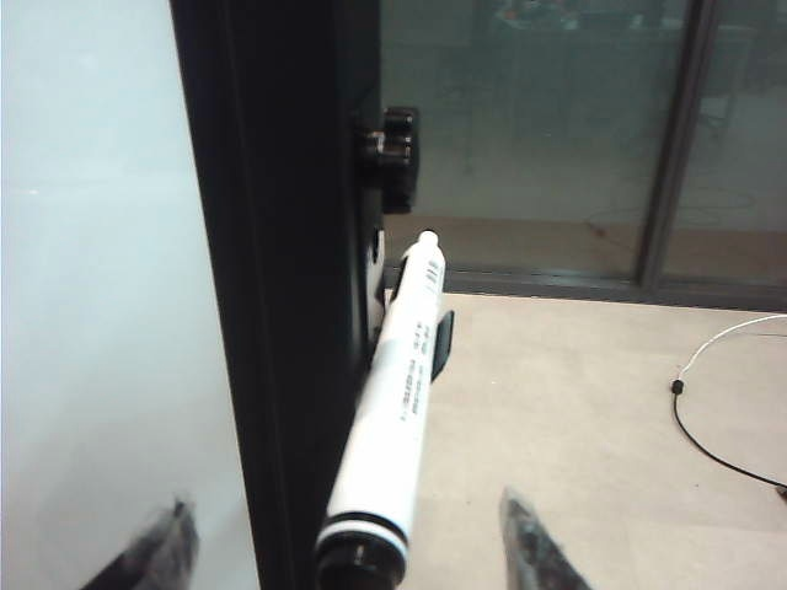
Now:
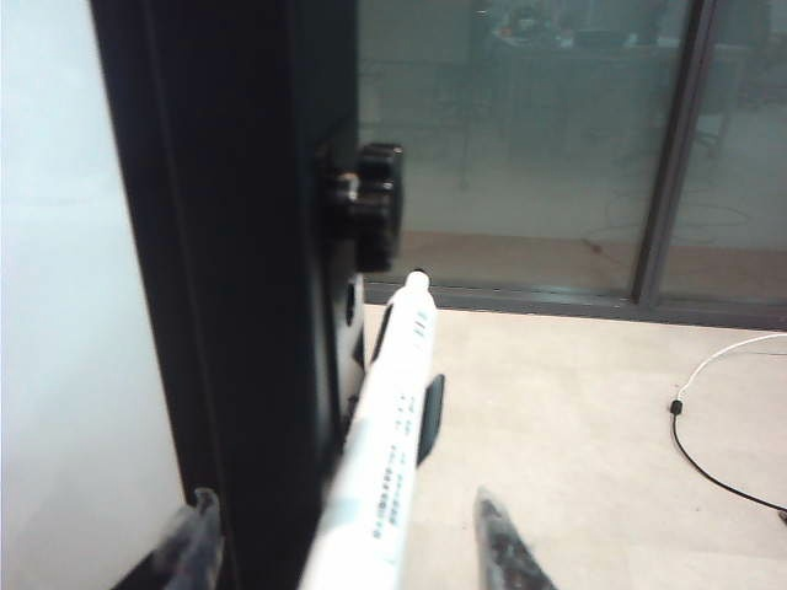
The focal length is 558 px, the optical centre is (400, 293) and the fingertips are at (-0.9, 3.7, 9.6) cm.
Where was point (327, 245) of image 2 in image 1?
[359, 192]
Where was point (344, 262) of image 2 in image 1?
[373, 207]
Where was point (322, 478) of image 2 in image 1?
[354, 393]
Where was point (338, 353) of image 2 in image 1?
[367, 287]
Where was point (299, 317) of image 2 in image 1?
[338, 250]
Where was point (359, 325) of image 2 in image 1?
[381, 269]
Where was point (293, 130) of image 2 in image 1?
[336, 93]
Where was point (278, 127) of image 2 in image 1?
[325, 90]
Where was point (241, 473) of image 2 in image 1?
[289, 390]
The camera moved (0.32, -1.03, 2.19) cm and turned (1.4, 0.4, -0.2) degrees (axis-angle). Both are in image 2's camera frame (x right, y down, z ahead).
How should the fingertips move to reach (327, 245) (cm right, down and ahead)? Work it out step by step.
Match in image 1: (359, 192)
Lens distortion: small
With the camera's turn undone = (359, 192) rotated by (-1.4, -0.4, 0.2) degrees = (356, 206)
Parallax in y = 206 - 245 = -39 px
Pixels from centre = 206 - 293 = -87 px
Depth = (focal length * move down - pixels from centre * move ahead) / parallax = (558 * (-1.03) - (-87) * 2.19) / (-39) = (-574.74 - (-190.53)) / (-39) = -384.21 / (-39) = 9.9 cm
Right of the camera = (x - centre x) * depth / focal length = (327 - 400) * 9.9 / 558 = -1.3 cm
Down from the camera = (y - centre y) * depth / focal length = (245 - 293) * 9.9 / 558 = -0.9 cm
Offset = (right, down, depth) - fingertips = (-1.3, -0.9, 9.9) - (-0.9, 3.7, 9.6) = (-0.4, -4.6, 0.3) cm
Between the fingers? no
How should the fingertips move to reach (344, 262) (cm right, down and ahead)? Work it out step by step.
Match in image 1: (373, 207)
Lens distortion: small
With the camera's turn undone = (373, 207) rotated by (-1.4, -0.4, 0.2) degrees = (369, 221)
Parallax in y = 221 - 262 = -41 px
Pixels from centre = 221 - 293 = -72 px
Depth = (focal length * move down - pixels from centre * move ahead) / parallax = (558 * (-1.03) - (-72) * 2.19) / (-41) = (-574.74 - (-157.68)) / (-41) = -417.06 / (-41) = 10.2 cm
Right of the camera = (x - centre x) * depth / focal length = (344 - 400) * 10.2 / 558 = -1.0 cm
Down from the camera = (y - centre y) * depth / focal length = (262 - 293) * 10.2 / 558 = -0.6 cm
Offset = (right, down, depth) - fingertips = (-1.0, -0.6, 10.2) - (-0.9, 3.7, 9.6) = (-0.1, -4.3, 0.6) cm
Between the fingers? no
